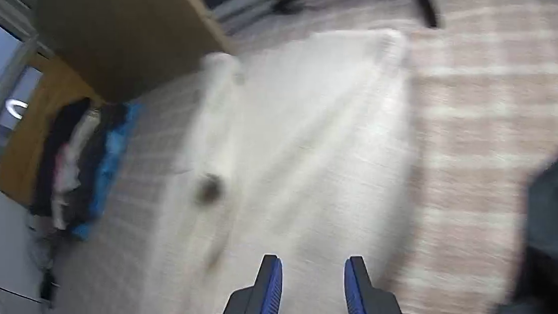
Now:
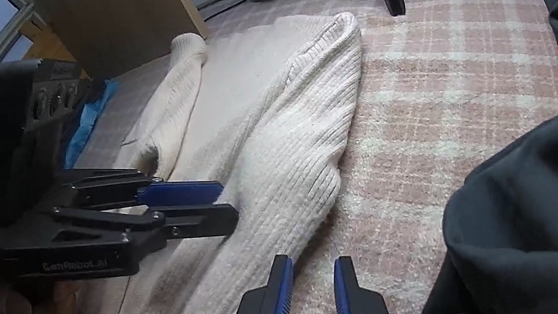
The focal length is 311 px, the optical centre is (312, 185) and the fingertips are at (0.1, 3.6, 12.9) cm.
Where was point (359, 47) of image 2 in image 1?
[409, 65]
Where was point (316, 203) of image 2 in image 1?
[399, 217]
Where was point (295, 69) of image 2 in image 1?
[350, 87]
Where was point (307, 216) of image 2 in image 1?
[393, 230]
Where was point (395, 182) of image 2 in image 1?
[466, 194]
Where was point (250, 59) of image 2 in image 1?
[297, 77]
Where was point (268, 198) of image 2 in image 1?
[352, 215]
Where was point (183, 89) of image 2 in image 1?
[227, 112]
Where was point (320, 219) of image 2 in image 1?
[405, 232]
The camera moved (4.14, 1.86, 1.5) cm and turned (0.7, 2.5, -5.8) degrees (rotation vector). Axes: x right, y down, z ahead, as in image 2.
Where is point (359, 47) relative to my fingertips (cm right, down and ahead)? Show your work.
In image 1: (409, 65)
Lens distortion: too large to triangulate
Depth by eye ~ 21.4 cm
Right of the camera ~ 3.6 cm
Down from the camera ~ -10.3 cm
From the fingertips = (right, down, depth) - fingertips = (3.6, -10.3, 21.4) - (0.1, 3.6, 12.9) = (3.5, -13.9, 8.5) cm
Would closing now pinch that exact spot? no
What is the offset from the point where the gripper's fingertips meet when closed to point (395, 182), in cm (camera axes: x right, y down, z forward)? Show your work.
In image 1: (466, 194)
Lens distortion: too large to triangulate
Depth by eye ~ 16.6 cm
Right of the camera ~ 4.6 cm
Down from the camera ~ -0.2 cm
From the fingertips = (right, down, depth) - fingertips = (4.6, -0.2, 16.6) - (0.1, 3.6, 12.9) = (4.5, -3.8, 3.7) cm
Would closing now pinch that exact spot? no
